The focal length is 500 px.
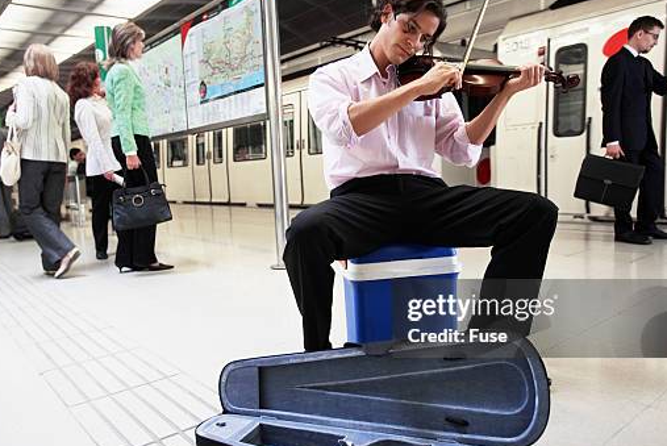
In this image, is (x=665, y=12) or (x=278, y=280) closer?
(x=278, y=280)

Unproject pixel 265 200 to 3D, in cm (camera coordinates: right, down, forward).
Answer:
(-132, -43, 964)

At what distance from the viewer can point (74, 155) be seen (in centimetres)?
861

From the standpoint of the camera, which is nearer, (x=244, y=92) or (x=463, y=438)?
(x=463, y=438)

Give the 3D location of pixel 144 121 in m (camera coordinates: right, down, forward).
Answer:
(-1.38, -0.74, 3.63)

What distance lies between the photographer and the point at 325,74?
1561 mm

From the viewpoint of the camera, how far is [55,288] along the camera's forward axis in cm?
340

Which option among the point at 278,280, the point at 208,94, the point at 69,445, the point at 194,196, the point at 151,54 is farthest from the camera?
the point at 194,196

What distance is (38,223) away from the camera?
3688 millimetres

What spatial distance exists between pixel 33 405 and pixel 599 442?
5.63 feet

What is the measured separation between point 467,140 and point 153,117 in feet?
14.3

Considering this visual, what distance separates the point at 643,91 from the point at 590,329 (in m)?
2.71

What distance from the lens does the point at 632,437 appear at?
4.33ft

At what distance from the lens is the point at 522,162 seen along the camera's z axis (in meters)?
5.79

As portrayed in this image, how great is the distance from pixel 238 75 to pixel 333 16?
17.2 feet

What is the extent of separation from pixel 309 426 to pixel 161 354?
3.49ft

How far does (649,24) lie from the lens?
383 centimetres

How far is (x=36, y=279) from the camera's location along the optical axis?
147 inches

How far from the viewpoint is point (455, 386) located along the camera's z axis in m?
1.22

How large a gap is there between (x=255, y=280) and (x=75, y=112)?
2015 millimetres

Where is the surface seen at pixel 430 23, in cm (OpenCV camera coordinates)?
(28, -58, 148)

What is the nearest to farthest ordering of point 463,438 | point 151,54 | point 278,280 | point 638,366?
1. point 463,438
2. point 638,366
3. point 278,280
4. point 151,54

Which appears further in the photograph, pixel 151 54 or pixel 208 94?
pixel 151 54
